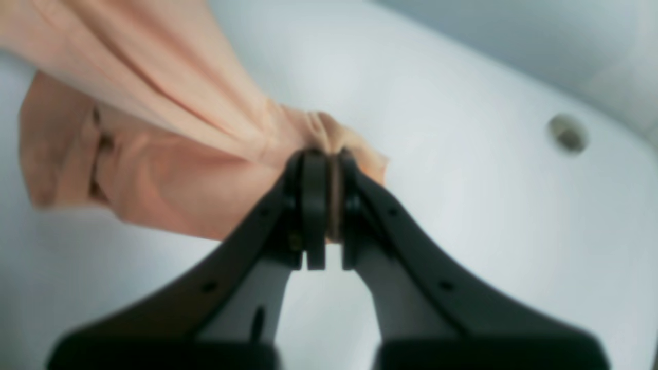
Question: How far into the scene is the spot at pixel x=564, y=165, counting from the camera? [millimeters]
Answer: 443 mm

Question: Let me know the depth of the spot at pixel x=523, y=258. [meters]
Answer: 0.369 m

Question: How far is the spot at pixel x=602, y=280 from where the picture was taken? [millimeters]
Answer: 377 mm

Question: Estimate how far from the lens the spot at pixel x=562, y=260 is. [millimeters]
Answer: 378 mm

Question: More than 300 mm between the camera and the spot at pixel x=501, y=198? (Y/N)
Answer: Y

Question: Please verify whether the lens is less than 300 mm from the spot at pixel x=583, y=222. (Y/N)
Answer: N

